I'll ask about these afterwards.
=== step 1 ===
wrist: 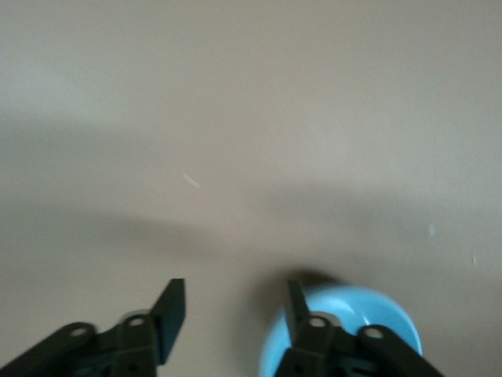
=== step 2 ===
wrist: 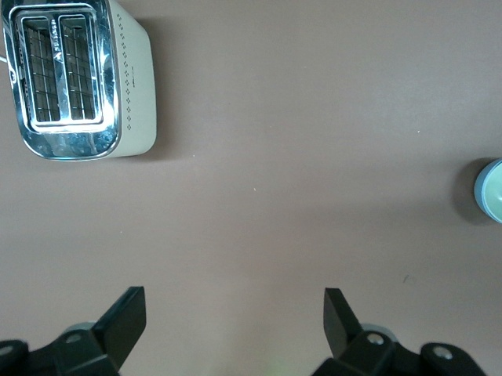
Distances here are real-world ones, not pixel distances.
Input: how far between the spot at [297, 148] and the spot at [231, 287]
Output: Around 31.9cm.
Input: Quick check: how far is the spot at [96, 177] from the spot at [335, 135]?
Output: Around 48.5cm.
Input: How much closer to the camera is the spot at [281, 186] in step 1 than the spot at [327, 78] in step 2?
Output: 31.1cm.
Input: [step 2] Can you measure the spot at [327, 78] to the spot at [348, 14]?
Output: Around 11.9cm.
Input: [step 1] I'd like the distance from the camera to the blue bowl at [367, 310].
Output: Around 26.1cm.
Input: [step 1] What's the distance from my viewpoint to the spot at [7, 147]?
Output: Around 23.5cm.
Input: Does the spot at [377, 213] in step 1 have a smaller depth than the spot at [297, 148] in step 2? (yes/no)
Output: Yes.
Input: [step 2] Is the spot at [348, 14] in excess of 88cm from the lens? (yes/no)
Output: No.
